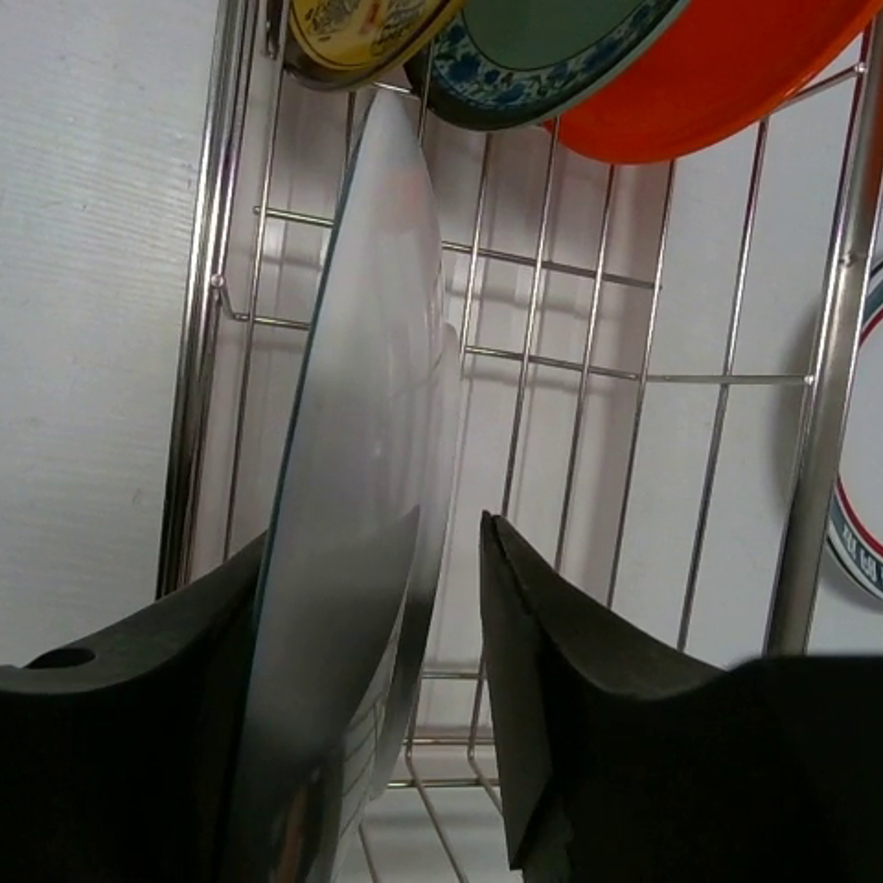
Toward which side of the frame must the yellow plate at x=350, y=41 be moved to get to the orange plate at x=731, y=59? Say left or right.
right
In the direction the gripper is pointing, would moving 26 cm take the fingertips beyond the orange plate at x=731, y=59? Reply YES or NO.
YES
